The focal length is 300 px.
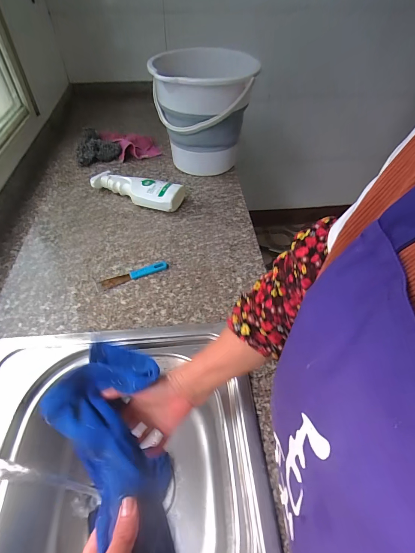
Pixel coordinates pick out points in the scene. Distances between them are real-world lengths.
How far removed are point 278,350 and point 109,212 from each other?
1.654ft

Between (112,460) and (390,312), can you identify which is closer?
(390,312)

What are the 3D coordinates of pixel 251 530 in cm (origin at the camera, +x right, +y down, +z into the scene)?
(4.9, 28.2, 32.9)

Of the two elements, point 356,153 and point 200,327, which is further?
point 356,153

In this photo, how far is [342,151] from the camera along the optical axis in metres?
1.376

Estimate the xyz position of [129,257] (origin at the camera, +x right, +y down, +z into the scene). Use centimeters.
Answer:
(-15.7, -3.8, 59.4)

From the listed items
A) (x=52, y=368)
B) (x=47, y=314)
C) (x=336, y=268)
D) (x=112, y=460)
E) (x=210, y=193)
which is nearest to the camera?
(x=336, y=268)

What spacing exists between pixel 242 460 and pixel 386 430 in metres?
0.291

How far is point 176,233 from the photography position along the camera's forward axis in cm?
64.2

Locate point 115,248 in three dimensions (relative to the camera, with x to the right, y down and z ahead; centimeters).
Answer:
(-18.9, -5.8, 60.9)

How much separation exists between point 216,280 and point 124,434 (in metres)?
0.301

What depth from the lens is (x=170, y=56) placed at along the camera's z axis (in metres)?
0.602

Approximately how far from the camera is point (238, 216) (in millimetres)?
679

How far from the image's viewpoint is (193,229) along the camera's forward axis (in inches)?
25.56

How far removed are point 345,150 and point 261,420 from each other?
137.6 centimetres

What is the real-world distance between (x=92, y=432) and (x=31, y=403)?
14.2 centimetres

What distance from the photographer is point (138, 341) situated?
47.4 centimetres

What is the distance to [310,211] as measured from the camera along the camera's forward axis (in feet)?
5.364

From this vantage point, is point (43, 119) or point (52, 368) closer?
point (52, 368)

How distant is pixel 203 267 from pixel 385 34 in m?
1.099

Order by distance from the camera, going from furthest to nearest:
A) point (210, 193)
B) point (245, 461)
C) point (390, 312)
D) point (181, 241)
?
1. point (210, 193)
2. point (181, 241)
3. point (245, 461)
4. point (390, 312)

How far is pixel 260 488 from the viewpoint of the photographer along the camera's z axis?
0.350 meters

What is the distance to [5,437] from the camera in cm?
38.6
